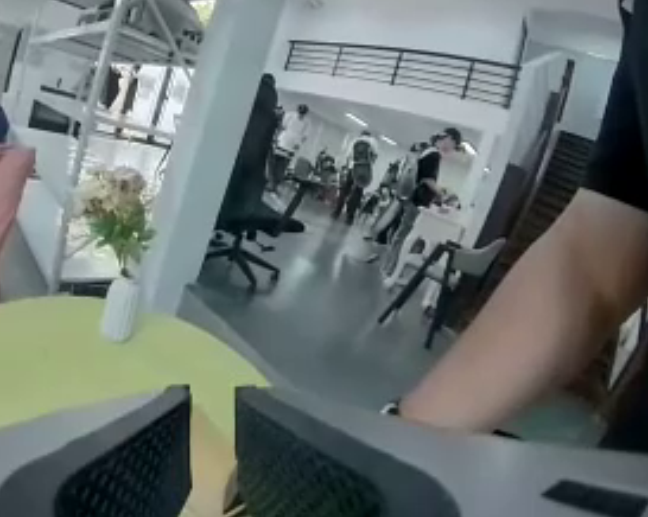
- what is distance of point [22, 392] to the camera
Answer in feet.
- 1.2 ft
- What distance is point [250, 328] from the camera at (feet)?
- 5.7 ft
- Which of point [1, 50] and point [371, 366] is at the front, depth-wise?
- point [371, 366]
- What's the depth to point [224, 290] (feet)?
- 6.5 ft
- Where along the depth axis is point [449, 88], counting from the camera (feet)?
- 21.8 ft
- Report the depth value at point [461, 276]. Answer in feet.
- 9.1 ft
